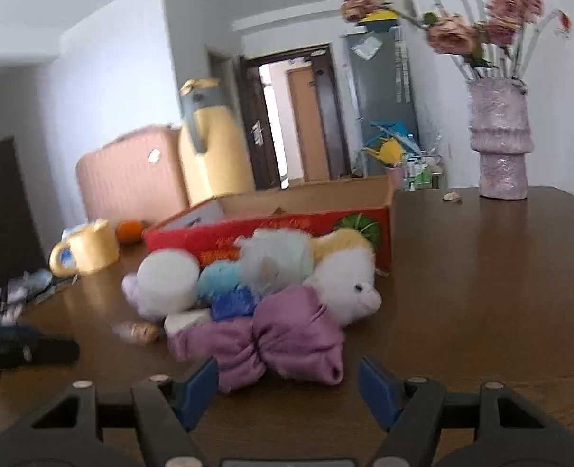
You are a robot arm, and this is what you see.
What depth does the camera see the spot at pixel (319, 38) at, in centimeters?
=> Looks like 440.7 cm.
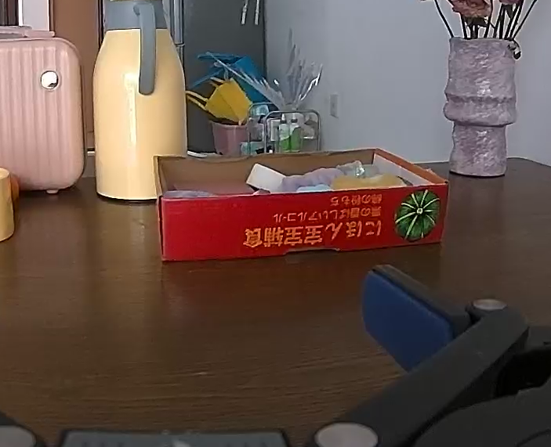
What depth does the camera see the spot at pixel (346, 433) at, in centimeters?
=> Looks like 6.6 cm.
